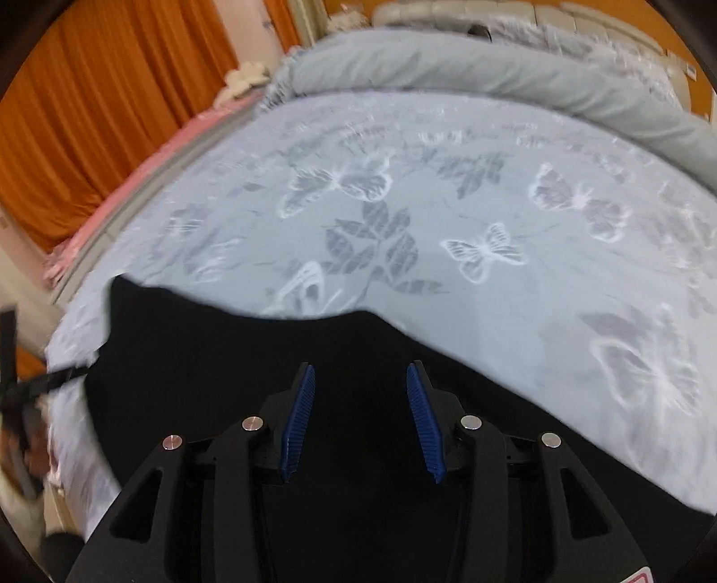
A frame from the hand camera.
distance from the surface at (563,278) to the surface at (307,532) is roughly 25 cm
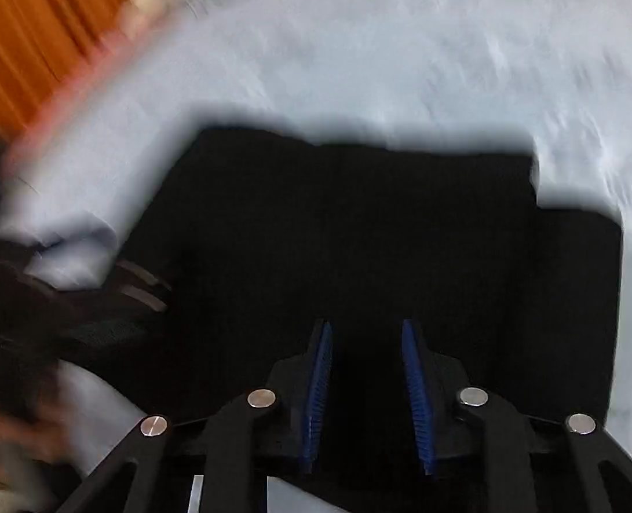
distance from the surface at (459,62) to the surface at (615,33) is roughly 21 cm
